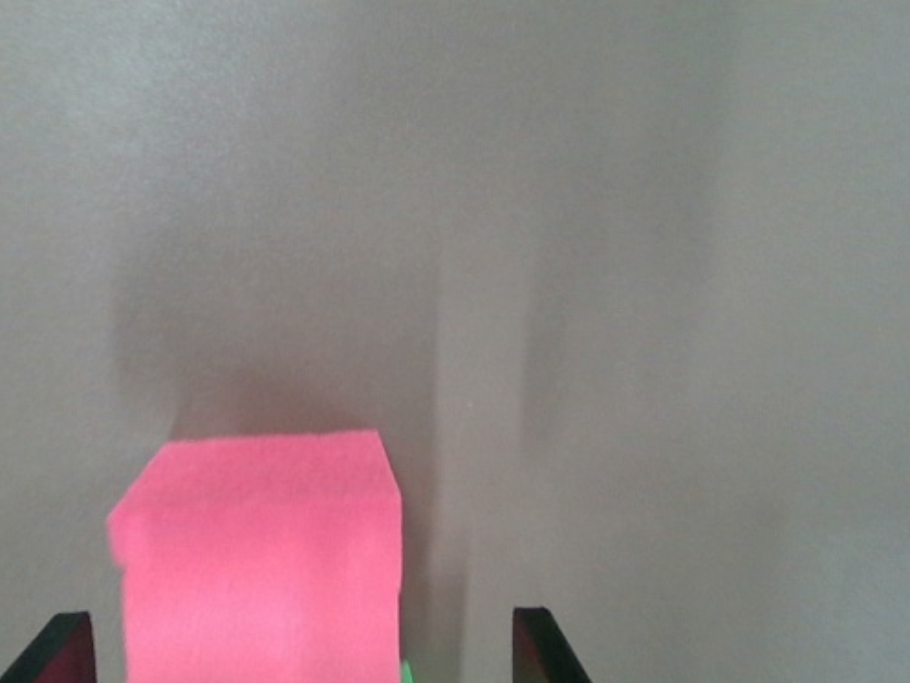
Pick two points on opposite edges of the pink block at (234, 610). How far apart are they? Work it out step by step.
Actual span ~ 5.4 cm
Edges: (124, 619), (396, 598)
Span in the image = sqrt((396 - 124)**2 + (619 - 598)**2) = 273 px
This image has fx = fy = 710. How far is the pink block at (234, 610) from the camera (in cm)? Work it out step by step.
Depth = focal length * actual span / span in the image = 710 * 5.4 / 273 = 14.0 cm
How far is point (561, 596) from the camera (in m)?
0.210
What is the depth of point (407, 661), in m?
0.210
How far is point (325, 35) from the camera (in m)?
0.183
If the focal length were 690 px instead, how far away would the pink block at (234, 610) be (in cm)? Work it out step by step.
Depth = focal length * actual span / span in the image = 690 * 5.4 / 273 = 13.6 cm
